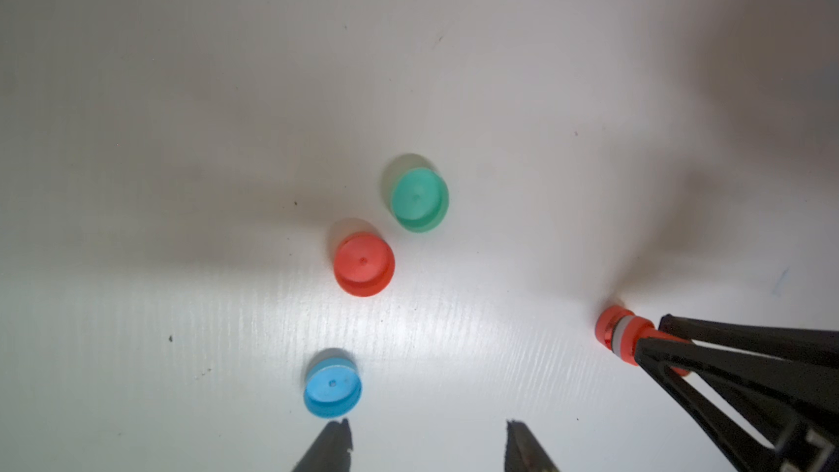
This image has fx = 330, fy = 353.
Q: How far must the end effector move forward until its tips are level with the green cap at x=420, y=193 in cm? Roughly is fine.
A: The green cap at x=420, y=193: 8 centimeters.
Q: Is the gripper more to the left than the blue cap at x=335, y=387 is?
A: no
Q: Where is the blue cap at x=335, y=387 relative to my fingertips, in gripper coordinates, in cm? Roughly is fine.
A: The gripper should go 4 centimeters left, 4 centimeters down and 5 centimeters forward.
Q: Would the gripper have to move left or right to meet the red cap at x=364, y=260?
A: Confirmed: left.
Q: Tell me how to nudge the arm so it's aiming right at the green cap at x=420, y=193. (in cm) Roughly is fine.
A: Correction is 0 centimeters left and 4 centimeters up.
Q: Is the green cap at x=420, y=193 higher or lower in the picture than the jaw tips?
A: In the picture, the green cap at x=420, y=193 appears higher than the jaw tips.
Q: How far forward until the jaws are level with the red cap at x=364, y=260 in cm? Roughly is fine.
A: Estimated 7 centimeters.
